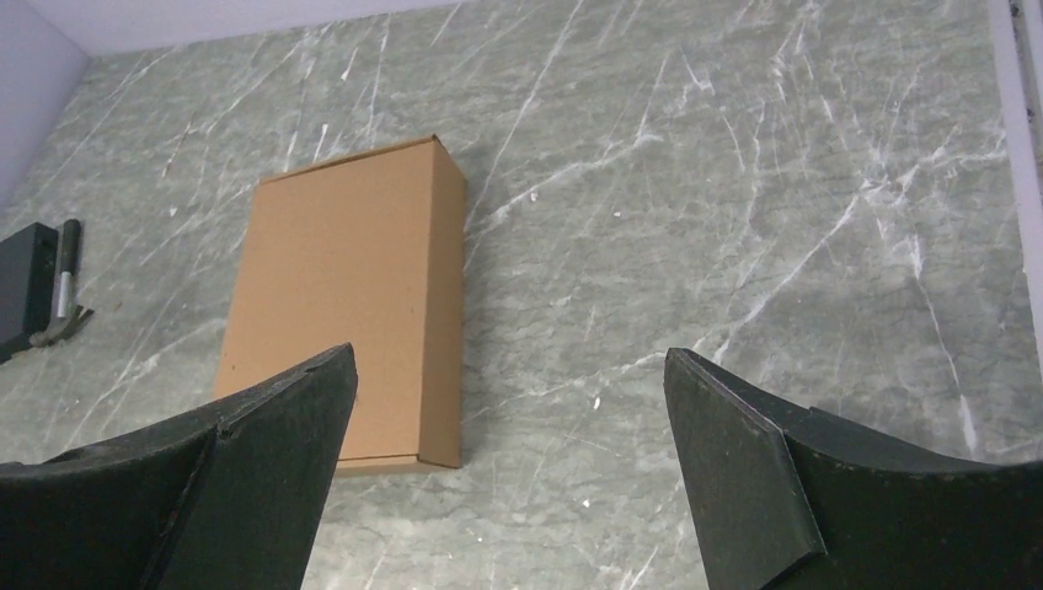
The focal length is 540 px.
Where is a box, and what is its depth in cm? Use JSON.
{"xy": [353, 246], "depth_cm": 42.3}
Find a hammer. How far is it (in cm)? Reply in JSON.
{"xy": [70, 316], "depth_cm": 57.6}
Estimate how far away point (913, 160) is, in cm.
38.1
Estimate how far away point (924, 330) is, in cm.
33.8
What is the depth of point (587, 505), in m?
0.358
